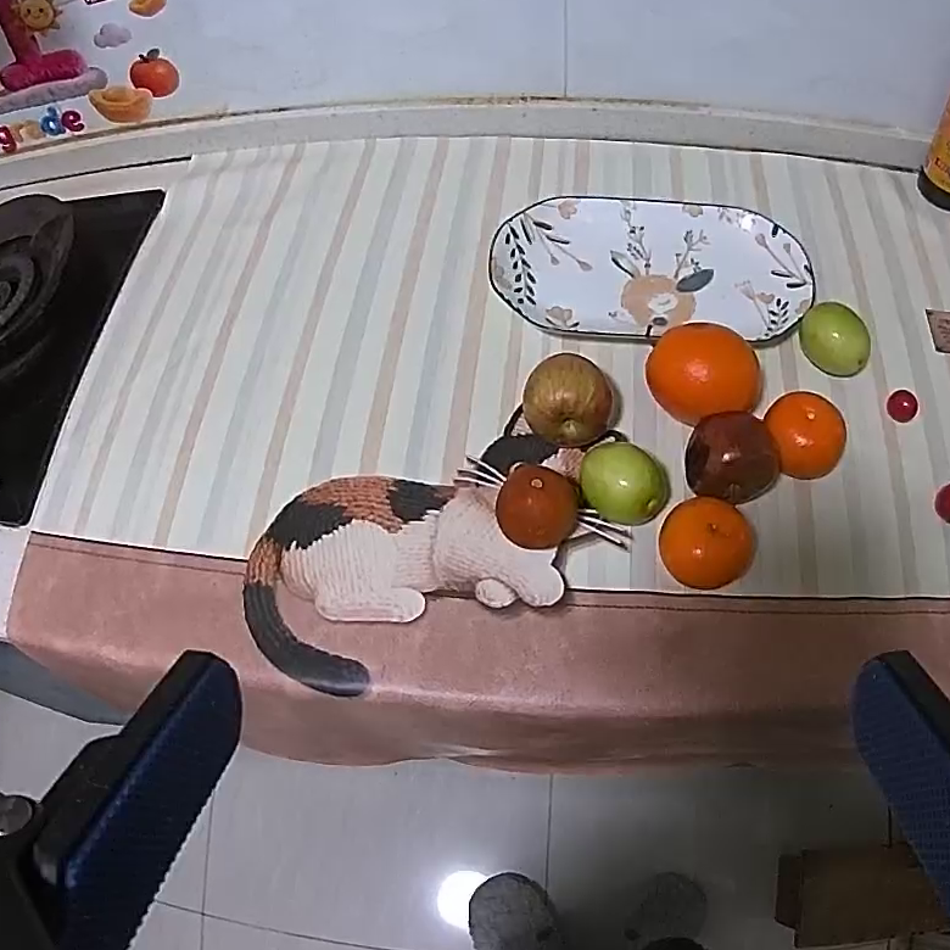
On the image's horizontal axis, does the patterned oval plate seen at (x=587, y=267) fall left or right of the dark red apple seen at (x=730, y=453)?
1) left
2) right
1)
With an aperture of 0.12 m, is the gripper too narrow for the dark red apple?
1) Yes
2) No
2)
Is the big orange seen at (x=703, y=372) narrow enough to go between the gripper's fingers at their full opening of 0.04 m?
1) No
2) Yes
1)
